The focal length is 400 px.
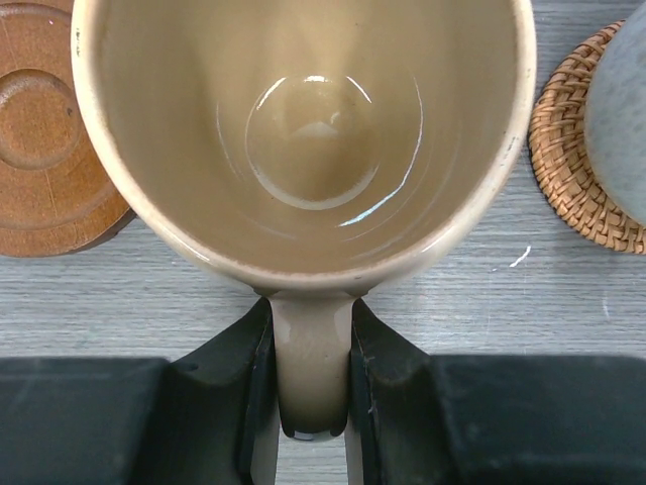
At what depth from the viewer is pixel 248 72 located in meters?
0.132

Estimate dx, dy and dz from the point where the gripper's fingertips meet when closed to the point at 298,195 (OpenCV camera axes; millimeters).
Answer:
(-5, -38, 4)

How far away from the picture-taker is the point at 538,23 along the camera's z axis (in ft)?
0.551

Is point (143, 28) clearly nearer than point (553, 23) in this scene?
Yes

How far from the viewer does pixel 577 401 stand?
0.104 feet

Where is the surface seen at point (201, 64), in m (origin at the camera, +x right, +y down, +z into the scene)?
(-0.033, -0.051, 0.111)

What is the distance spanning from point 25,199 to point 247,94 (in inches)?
4.03

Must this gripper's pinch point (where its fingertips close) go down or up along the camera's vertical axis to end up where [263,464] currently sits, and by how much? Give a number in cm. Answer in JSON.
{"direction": "down", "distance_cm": 3.2}

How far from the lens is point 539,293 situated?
17.2 centimetres

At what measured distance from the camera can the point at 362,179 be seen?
0.494 ft

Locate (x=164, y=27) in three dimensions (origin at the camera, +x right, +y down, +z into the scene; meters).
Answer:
(-0.036, -0.052, 0.093)

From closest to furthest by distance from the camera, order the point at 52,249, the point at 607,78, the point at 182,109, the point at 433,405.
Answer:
the point at 433,405
the point at 182,109
the point at 607,78
the point at 52,249

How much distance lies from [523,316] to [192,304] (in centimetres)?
14.4

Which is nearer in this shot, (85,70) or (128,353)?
(85,70)

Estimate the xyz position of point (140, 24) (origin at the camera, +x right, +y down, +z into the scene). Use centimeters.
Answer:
(-3.8, -4.8, 8.5)

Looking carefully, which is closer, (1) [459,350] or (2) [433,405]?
(2) [433,405]

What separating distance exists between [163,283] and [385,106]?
0.378ft

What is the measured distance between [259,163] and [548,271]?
0.132 metres

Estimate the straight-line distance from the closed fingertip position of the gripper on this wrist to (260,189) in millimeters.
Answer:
44

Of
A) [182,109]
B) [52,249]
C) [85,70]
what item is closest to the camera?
[85,70]

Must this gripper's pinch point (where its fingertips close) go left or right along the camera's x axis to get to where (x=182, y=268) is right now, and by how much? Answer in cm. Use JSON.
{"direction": "left", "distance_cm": 5.6}

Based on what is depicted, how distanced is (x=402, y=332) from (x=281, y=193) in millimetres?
79

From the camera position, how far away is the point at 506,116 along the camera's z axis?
0.242 feet

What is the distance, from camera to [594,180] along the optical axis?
0.164 meters

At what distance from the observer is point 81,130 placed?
0.159 meters

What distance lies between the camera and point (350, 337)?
0.304 ft

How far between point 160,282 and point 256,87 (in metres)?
0.090
